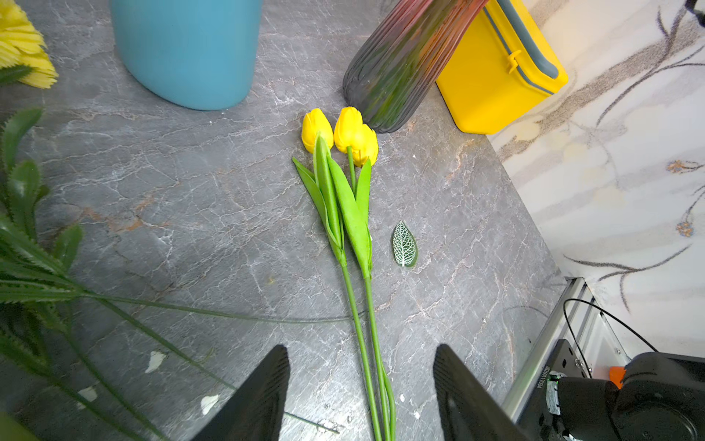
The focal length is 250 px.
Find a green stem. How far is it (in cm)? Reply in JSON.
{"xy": [343, 267], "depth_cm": 23.1}
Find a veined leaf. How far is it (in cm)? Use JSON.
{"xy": [405, 248], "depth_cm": 28.8}
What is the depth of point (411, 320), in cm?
26.0
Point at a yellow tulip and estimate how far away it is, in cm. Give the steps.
Location: (317, 126)
Edges: (301, 134), (331, 126)
Size in the image = √((331 − 301)² + (134 − 126)²) = 31 px
Real size ≈ 3.1 cm
Depth = focal length × real size ÷ size in the image = 250 × 3.1 ÷ 31 = 25.0 cm
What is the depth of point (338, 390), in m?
0.20
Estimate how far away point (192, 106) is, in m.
0.21
